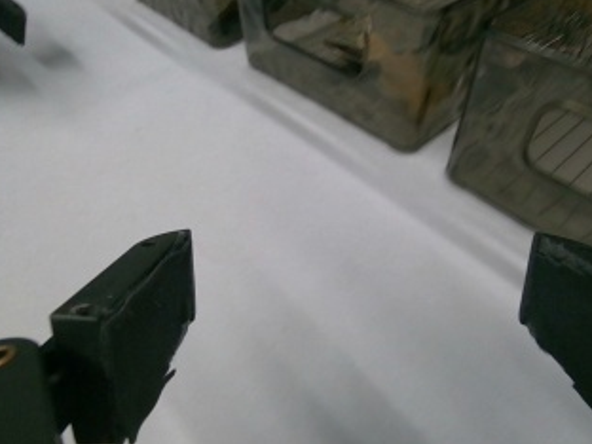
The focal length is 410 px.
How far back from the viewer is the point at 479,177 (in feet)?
0.62

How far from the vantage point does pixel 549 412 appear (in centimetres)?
13.3

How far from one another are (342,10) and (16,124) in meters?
0.21

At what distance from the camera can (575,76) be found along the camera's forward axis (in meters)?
0.13

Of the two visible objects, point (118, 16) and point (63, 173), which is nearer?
point (63, 173)

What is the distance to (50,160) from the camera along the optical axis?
0.24 metres

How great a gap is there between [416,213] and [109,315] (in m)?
0.16

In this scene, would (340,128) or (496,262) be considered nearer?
(496,262)

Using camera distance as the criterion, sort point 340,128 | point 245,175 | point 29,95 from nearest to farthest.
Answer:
point 245,175 < point 340,128 < point 29,95

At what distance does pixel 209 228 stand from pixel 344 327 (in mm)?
80

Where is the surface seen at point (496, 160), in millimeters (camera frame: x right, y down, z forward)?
(88, -27, 175)

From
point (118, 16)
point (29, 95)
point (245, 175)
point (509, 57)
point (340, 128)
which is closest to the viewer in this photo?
point (509, 57)

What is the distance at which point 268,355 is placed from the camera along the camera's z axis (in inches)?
6.05

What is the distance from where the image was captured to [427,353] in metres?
0.15

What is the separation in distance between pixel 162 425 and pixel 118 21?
34.9cm

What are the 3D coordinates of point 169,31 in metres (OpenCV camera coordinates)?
(-0.104, -0.158, 0.345)

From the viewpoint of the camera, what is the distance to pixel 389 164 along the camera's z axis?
0.713 feet

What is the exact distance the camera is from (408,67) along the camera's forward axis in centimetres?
18.9

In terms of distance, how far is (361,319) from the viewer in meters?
0.16

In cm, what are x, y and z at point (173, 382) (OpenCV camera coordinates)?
(-4.4, 5.8, 15.0)

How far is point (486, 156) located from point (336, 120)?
95 mm

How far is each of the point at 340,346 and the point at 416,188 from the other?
3.62 inches

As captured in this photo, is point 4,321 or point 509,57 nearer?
point 509,57
